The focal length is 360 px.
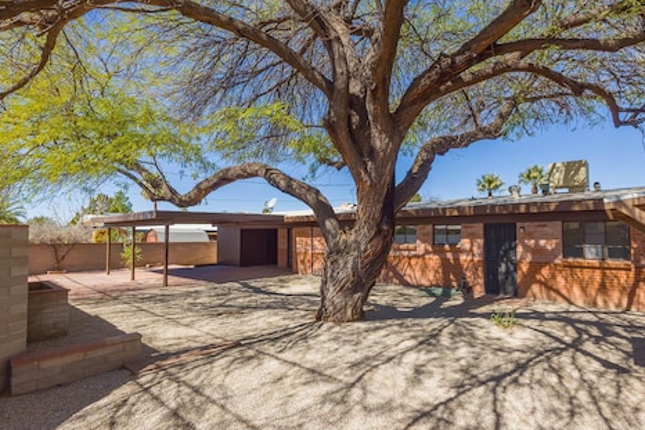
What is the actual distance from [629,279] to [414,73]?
7.40 metres

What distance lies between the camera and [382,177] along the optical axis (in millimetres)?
7062

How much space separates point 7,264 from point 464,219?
11.0 meters

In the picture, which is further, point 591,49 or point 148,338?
point 148,338

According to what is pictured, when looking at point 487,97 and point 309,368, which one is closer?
point 309,368

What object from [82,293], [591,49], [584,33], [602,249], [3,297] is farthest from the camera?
[82,293]

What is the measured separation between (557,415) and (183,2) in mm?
7324

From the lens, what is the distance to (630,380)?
4.27m

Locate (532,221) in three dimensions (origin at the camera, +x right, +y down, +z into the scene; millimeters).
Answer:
(6058, 214, 10098)

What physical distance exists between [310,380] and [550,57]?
7.27 meters

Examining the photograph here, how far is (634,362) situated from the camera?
191 inches

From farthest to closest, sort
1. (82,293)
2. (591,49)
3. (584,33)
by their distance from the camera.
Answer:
(82,293), (584,33), (591,49)

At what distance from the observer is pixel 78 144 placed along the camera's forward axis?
257 inches

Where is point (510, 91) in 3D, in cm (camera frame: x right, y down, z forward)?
(469, -305, 884)

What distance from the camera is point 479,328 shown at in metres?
6.50

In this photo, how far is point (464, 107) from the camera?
9541 millimetres

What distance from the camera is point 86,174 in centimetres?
700

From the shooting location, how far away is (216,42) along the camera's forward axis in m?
7.77

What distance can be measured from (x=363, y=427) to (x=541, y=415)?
6.10ft

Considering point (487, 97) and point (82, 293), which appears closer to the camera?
point (487, 97)

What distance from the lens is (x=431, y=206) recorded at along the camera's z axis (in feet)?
41.7

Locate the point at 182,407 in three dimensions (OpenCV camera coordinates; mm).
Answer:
(-1518, 2103, 3933)

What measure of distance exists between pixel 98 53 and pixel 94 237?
63.5 feet
